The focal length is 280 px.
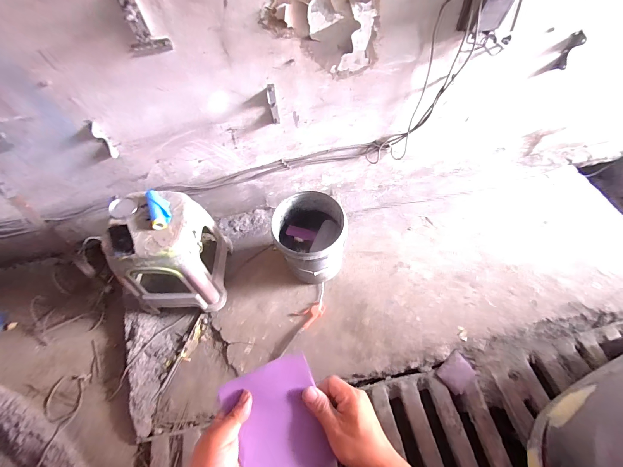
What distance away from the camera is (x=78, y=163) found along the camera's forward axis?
45.84 inches

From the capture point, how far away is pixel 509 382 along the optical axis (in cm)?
113.9

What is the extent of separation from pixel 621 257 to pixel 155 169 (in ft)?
7.415

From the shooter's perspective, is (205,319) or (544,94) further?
(544,94)

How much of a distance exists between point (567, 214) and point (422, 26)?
130.4 centimetres

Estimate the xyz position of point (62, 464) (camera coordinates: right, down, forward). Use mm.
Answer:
(-910, 845, 1026)

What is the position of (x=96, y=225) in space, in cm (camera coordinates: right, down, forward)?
(-106.2, -3.9, 138.7)

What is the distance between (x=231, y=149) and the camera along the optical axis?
48.57 inches

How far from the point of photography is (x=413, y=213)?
1553mm

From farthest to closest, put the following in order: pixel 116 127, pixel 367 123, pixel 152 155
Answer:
pixel 367 123 → pixel 152 155 → pixel 116 127

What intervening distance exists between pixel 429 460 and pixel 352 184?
4.125 ft

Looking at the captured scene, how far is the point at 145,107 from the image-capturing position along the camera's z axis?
101.3 cm

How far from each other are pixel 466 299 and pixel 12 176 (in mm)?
1893

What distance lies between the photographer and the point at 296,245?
1.268 m

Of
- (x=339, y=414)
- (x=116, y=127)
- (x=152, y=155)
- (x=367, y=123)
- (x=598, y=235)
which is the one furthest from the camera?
(x=598, y=235)

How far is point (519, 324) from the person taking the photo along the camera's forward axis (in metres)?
1.259

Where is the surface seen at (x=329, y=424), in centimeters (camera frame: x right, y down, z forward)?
(2.1, 22.8, 33.5)

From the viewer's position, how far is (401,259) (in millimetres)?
1408

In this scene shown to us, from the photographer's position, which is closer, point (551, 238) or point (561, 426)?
point (561, 426)

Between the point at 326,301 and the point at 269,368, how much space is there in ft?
3.224

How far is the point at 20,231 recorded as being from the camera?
124.1 centimetres

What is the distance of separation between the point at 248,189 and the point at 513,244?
1.440 metres
